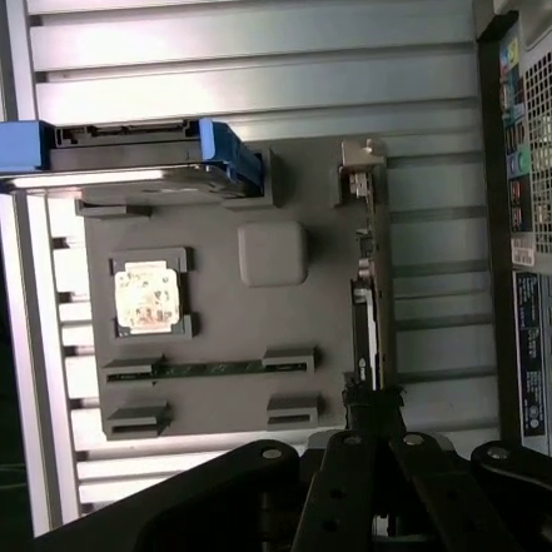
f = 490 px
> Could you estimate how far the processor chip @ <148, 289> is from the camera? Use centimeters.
33.9 cm
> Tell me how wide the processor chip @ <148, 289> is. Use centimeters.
4.4 cm
